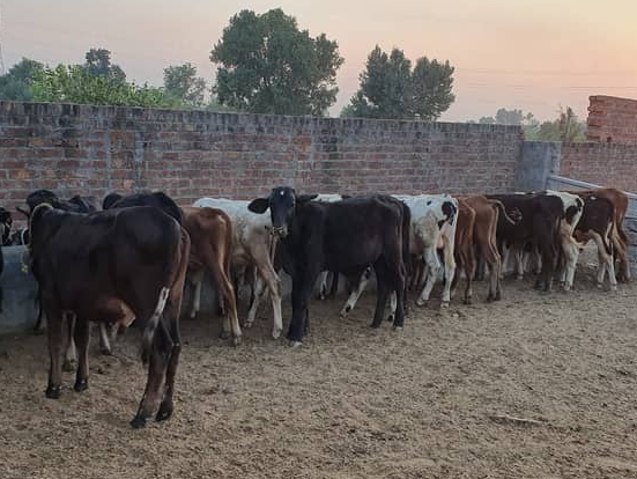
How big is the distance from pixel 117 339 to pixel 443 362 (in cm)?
314

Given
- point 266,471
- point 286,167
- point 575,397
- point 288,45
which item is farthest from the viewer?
point 288,45

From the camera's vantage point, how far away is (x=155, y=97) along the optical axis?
1640 cm

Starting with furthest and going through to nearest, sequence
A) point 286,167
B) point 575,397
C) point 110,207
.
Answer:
point 286,167 > point 110,207 > point 575,397

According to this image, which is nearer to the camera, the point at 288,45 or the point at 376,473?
the point at 376,473

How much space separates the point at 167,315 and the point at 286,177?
5699 mm

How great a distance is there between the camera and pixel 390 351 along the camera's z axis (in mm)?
6339

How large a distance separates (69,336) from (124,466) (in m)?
1.87

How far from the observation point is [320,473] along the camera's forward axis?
12.6 ft

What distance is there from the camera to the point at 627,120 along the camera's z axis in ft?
55.8

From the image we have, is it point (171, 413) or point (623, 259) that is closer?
point (171, 413)

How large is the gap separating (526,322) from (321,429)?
3.92 metres

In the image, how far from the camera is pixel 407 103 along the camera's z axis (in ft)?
104

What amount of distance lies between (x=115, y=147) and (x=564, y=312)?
19.8 ft

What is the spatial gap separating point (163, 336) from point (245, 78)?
26.5 m

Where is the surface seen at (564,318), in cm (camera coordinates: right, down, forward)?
(292, 94, 779)

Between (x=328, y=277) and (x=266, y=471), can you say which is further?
(x=328, y=277)

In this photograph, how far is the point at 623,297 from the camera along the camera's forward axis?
9026 millimetres

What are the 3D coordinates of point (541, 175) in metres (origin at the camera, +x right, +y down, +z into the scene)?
(4.47, -1.29, 13.16)

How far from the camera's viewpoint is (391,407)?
4.92 meters

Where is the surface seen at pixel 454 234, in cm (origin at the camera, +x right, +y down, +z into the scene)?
(174, -7, 832)

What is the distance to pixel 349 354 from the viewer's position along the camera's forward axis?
6.17 m

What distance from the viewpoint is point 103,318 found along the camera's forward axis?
452 centimetres
